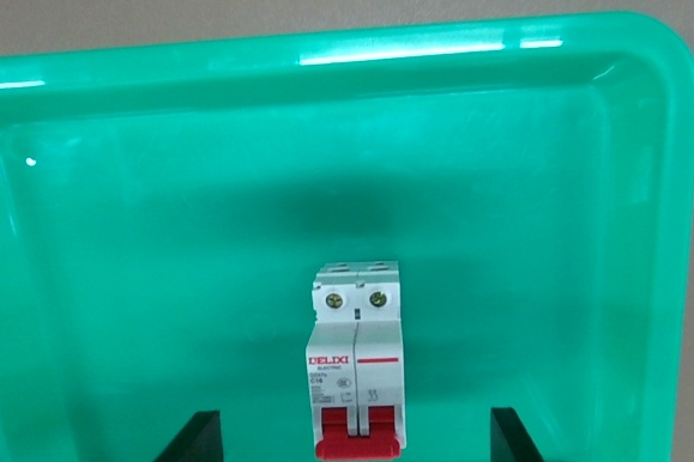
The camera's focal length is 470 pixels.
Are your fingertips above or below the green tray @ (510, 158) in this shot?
Below
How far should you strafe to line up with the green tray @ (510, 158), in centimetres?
Right 6.9 cm
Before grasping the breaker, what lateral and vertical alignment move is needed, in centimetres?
Left 0.1 cm, up 1.6 cm
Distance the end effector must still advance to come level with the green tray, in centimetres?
6.5 cm
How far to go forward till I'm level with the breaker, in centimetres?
1.3 cm
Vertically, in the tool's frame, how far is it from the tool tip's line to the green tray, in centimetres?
Up 9.6 cm
